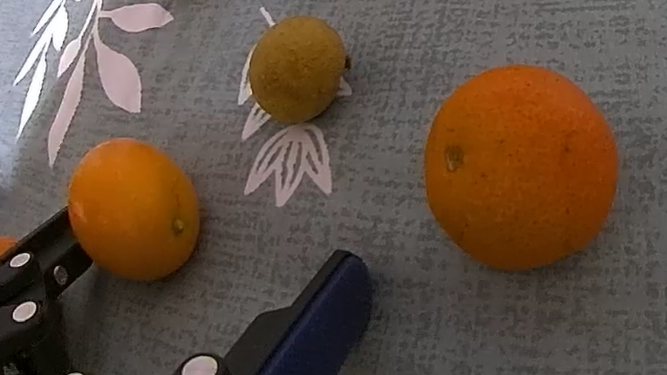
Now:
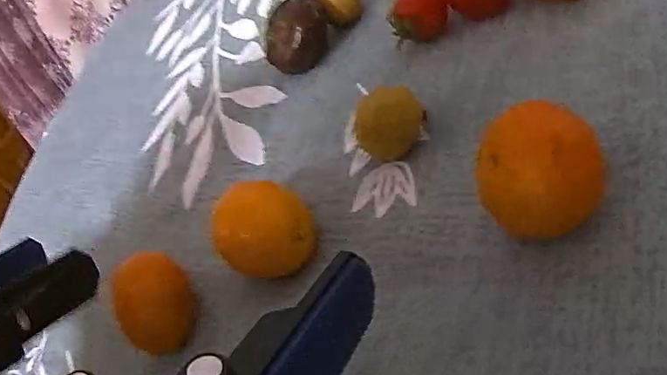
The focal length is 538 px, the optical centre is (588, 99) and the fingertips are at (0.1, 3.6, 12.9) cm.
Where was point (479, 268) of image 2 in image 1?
[426, 299]
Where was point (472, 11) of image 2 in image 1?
out of view
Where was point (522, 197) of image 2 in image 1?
[499, 215]
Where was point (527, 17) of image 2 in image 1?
out of view
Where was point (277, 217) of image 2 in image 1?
[152, 196]
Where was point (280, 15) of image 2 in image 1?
out of view
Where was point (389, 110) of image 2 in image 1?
[300, 53]
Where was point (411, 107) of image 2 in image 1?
[331, 50]
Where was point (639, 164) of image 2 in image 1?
[652, 162]
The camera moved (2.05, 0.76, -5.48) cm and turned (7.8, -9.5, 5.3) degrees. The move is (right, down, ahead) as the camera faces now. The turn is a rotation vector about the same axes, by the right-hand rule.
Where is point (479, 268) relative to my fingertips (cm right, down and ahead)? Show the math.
Same point in image 1: (426, 299)
Lens distortion: large, but it has little effect on this depth
Corrected for the turn = (426, 299) rotated by (-7.8, 9.5, -5.3) degrees = (535, 390)
Shift in y = 390 - 268 = 122 px
Pixels from centre = 390 - 99 = 291 px
Depth = (focal length * move down - pixels from centre * move ahead) / shift = (538 * 0.76 - 291 * (-5.48)) / 122 = (408.88 - (-1594.68)) / 122 = 2003.56 / 122 = 16.4 cm
Right of the camera ≈ -3.5 cm
Down from the camera ≈ 5.4 cm
From the fingertips = (right, down, depth) - fingertips = (-3.5, 5.4, 16.4) - (0.1, 3.6, 12.9) = (-3.6, 1.8, 3.5) cm
Between the fingers? no
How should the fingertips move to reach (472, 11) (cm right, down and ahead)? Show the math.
Same point in image 1: out of view, so can't triangulate
Estimated depth ≈ 23.5 cm
Right of the camera = (x - centre x) * depth / focal length = (472 - 588) * 23.5 / 538 = -5.1 cm
Down from the camera = (y - centre y) * depth / focal length = (11 - 99) * 23.5 / 538 = -3.8 cm
From the fingertips = (right, down, depth) - fingertips = (-5.1, -3.8, 23.5) - (0.1, 3.6, 12.9) = (-5.2, -7.4, 10.6) cm
Between the fingers? no
